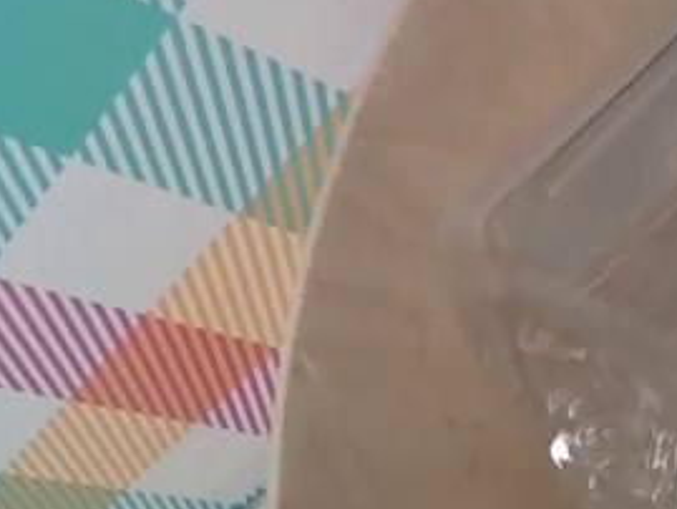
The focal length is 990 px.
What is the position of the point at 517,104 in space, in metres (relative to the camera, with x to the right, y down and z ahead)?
(0.039, -0.033, 0.212)

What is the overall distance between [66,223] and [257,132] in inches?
3.94

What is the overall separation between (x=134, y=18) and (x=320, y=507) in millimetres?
250

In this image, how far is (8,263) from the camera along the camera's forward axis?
47.5 cm

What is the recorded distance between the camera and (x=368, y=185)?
20.2cm

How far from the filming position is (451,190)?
0.211m

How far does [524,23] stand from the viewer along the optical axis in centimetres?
20.5

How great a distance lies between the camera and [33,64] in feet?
1.277

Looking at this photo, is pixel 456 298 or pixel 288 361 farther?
pixel 456 298

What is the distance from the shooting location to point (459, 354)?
0.704 ft

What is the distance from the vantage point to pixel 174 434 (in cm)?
63.3

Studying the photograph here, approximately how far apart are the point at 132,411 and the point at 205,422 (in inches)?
1.93

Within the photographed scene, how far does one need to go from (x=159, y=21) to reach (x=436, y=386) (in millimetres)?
231

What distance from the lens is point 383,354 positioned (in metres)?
0.204

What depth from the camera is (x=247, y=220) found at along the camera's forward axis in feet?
1.607

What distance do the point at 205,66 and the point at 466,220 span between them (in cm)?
22.6

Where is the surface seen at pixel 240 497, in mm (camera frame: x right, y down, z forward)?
(-69, 172, 718)

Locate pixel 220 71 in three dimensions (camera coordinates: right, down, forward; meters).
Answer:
(-0.049, -0.077, 0.412)

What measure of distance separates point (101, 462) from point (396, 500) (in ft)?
1.562
